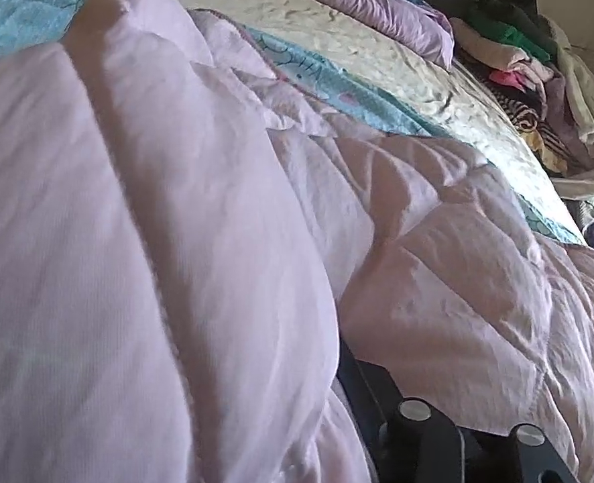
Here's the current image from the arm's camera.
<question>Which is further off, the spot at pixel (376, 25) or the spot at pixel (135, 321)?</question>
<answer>The spot at pixel (376, 25).</answer>
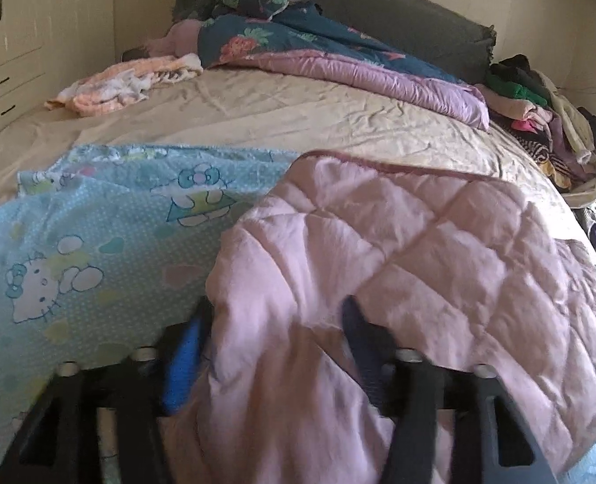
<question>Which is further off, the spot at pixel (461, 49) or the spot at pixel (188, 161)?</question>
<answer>The spot at pixel (461, 49).</answer>
